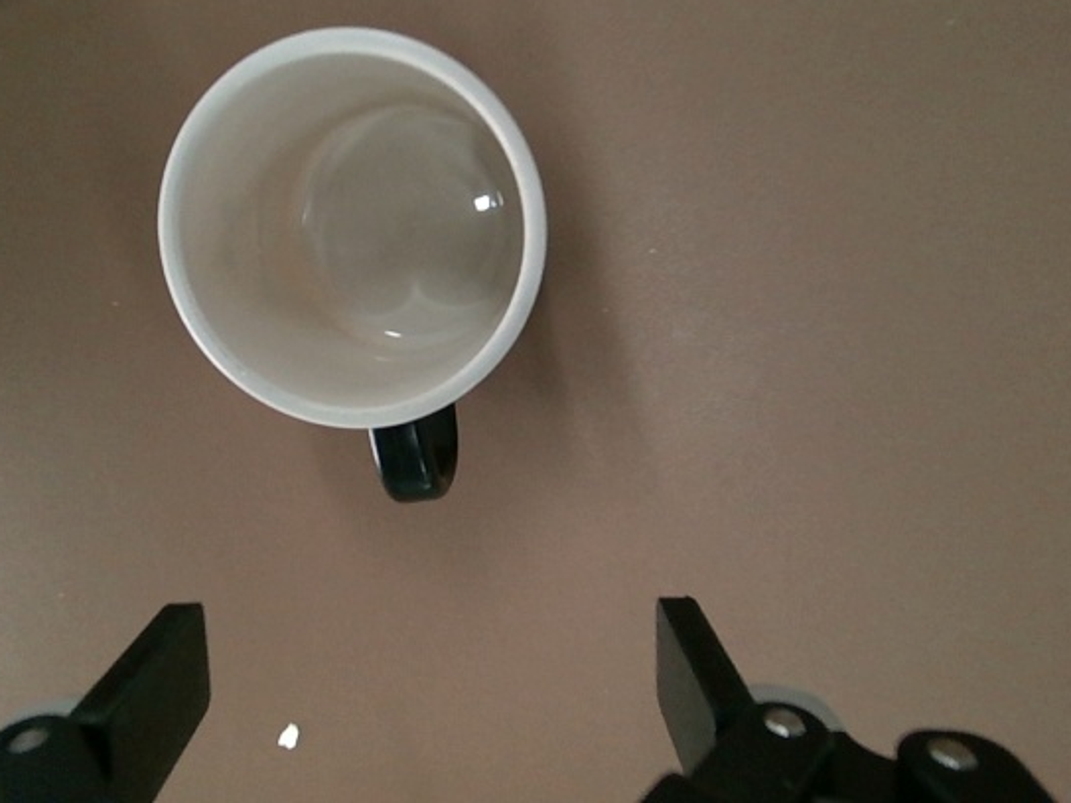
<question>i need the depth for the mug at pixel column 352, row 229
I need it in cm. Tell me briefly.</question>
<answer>Roughly 27.0 centimeters.</answer>
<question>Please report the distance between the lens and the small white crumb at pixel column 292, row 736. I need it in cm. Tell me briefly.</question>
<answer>Depth: 29.9 centimeters.</answer>
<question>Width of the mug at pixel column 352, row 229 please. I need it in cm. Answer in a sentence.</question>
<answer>I'd estimate 10.0 centimeters.</answer>
